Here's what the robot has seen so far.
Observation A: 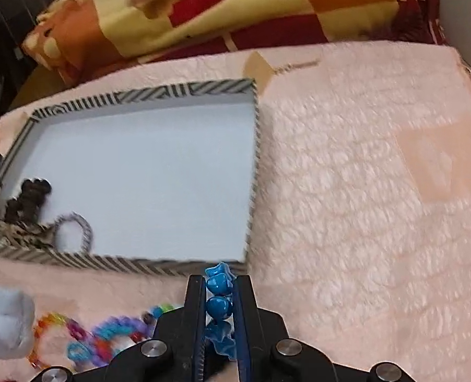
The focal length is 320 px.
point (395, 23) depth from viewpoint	40.9 cm
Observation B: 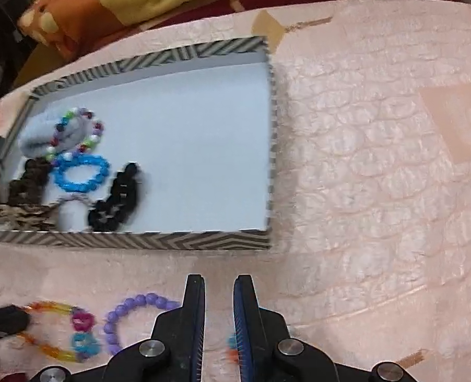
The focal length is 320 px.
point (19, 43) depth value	64.9 cm
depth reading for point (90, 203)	28.2 cm
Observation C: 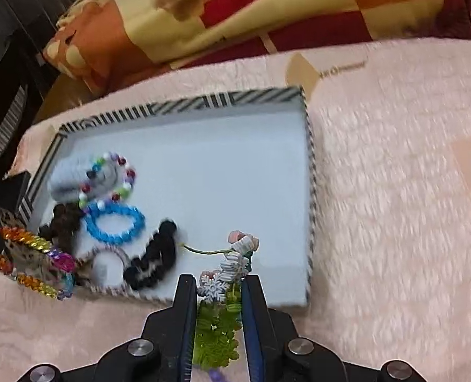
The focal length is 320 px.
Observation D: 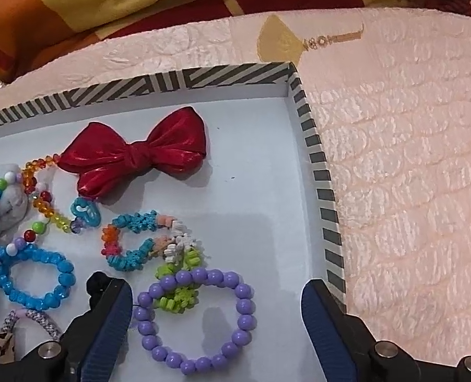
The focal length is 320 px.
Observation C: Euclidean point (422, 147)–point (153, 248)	28.4 cm
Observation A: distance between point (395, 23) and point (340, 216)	34.8 cm
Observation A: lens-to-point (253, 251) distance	27.1 cm
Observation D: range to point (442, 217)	19.8 cm
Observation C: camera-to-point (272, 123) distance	34.8 cm
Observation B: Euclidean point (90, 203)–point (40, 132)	12.0 cm
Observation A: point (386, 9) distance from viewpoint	38.1 cm
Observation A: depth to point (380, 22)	40.7 cm
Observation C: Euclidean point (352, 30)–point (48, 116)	52.7 cm
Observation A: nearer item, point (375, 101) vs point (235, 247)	point (235, 247)
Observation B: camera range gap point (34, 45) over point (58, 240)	45.8 cm
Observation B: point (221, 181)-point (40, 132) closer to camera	point (221, 181)
